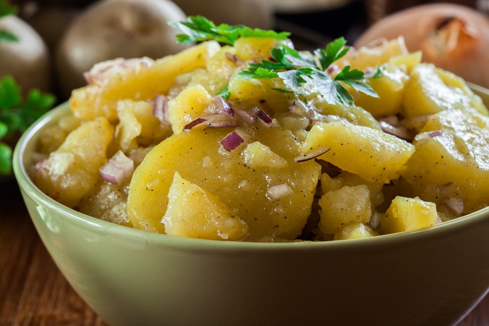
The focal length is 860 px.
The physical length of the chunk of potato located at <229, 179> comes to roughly 0.052 m.
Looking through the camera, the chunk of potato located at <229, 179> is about 0.248 m away.
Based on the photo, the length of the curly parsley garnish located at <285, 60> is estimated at 0.071 m.
